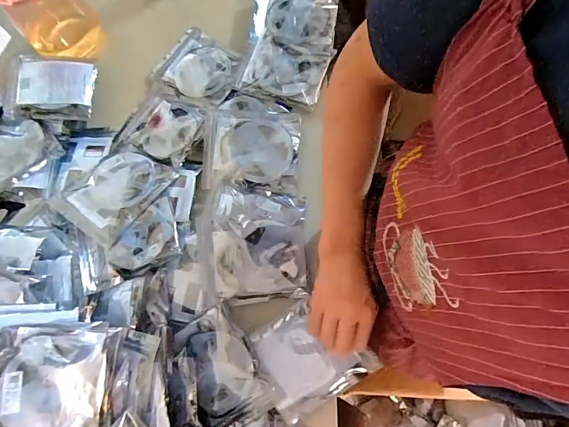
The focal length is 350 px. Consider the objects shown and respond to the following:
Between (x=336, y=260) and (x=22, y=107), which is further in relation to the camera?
(x=22, y=107)

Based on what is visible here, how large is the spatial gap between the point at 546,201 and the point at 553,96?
56mm

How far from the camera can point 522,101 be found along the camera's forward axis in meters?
0.199

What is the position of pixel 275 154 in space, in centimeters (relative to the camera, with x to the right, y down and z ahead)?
(-1.4, -9.1, 54.4)

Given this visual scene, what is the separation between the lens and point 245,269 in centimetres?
48.7

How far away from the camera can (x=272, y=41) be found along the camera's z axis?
59.6cm

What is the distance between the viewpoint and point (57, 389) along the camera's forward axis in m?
0.376

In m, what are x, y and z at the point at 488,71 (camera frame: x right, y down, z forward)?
(0.126, -0.088, 0.216)

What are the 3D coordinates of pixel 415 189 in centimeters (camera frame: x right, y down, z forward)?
(10.3, -1.9, 27.6)

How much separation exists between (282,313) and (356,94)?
0.994 ft

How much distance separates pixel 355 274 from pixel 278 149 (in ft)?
0.768

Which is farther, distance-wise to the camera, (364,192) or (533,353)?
(364,192)

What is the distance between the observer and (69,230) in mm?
511

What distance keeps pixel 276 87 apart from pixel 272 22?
13.6 centimetres

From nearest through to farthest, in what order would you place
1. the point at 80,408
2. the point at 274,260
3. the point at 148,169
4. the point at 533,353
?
the point at 533,353 < the point at 80,408 < the point at 274,260 < the point at 148,169

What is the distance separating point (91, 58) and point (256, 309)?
0.531 meters

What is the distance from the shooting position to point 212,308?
0.481 meters

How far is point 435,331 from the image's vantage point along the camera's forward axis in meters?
0.293

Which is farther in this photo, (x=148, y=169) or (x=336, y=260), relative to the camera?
(x=148, y=169)

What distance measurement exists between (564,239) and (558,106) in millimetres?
69

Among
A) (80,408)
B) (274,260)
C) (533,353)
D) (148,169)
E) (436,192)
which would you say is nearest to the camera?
(533,353)

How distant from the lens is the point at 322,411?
454mm

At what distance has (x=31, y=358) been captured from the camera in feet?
1.222
